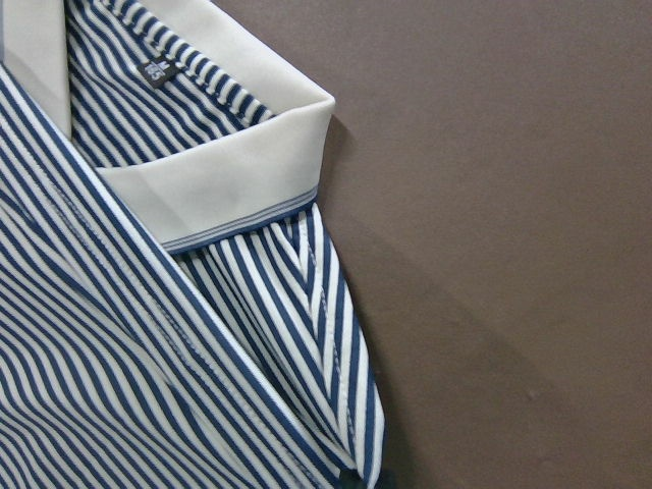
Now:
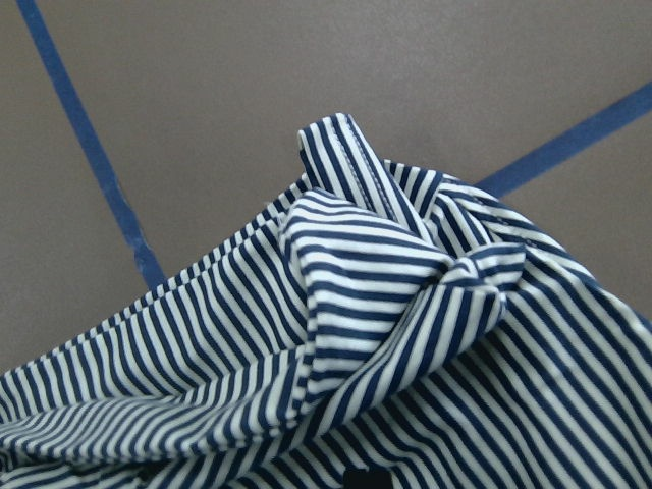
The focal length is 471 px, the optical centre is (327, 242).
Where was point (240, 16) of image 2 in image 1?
out of view
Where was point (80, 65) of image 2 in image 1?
out of view
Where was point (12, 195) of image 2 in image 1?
out of view
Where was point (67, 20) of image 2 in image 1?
out of view
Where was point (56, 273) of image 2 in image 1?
out of view
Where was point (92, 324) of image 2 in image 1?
out of view
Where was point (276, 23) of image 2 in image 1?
out of view
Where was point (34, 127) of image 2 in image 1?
out of view
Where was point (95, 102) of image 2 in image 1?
out of view
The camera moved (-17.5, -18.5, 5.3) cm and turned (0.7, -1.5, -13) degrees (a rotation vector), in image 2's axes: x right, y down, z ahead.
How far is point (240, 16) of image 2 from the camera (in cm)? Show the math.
In image 1: out of view, so can't triangulate
Depth ≈ 22.6 cm
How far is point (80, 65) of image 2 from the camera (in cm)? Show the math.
In image 1: out of view, so can't triangulate
Depth ≈ 24.2 cm
